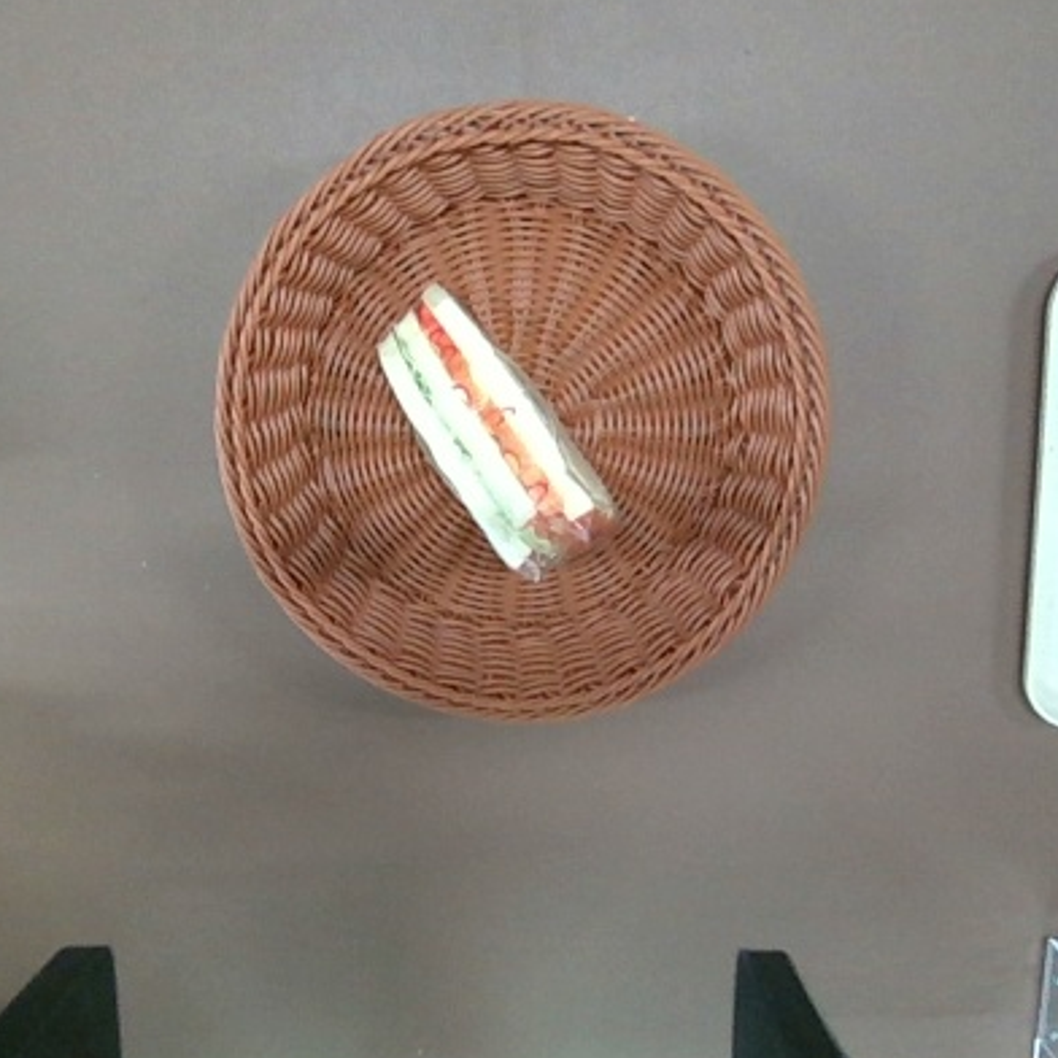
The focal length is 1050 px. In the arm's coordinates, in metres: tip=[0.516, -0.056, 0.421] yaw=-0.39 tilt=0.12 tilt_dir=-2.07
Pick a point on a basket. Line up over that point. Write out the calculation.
Basket: pixel (616, 265)
Going straight down, the gripper lands at: (494, 509)
Error right in the picture ≈ 0.063 m
Error up in the picture ≈ 0.124 m
Picture right, in the arm's axes = (cos(yaw), sin(yaw)) = (cos(-0.39), sin(-0.39)) = (0.925, -0.380)
Picture up, in the arm's axes = (-sin(yaw), cos(yaw)) = (0.380, 0.925)
Move = error right · picture right + error up · picture up = 0.063 · (0.925, -0.380) + 0.124 · (0.380, 0.925) = (0.105, 0.091) m
New position = tip + move = (0.516, -0.056) + (0.105, 0.091) = (0.621, 0.035) m
Distance to move = √(0.105² + 0.091²) = 0.139 m
Already lined up (within 0.02 m)? 0.139 ≥ 0.02, so no
